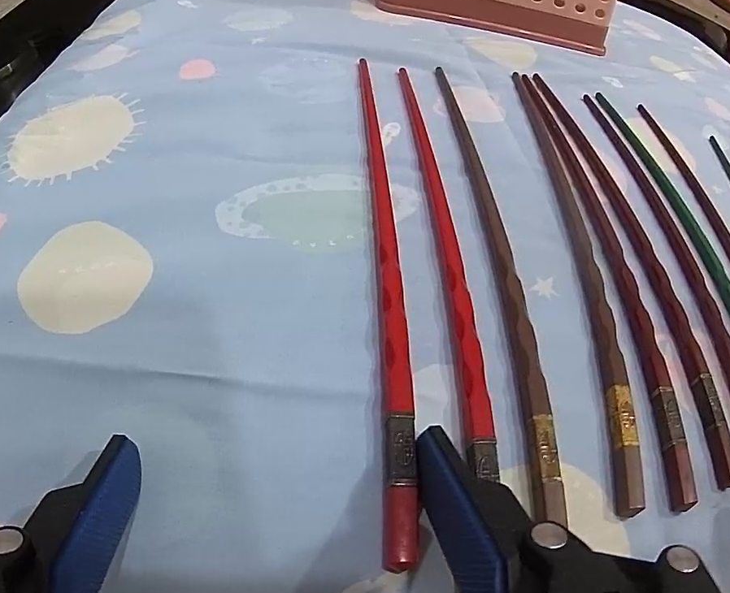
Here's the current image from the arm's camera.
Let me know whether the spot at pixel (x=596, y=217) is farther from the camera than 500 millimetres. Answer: Nope.
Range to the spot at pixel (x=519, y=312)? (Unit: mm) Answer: 156
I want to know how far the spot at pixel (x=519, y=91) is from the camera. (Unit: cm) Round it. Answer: 26
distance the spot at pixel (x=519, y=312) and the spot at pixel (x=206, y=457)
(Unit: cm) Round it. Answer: 10
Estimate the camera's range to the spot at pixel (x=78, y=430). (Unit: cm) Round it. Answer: 11
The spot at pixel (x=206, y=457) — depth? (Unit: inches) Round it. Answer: 5
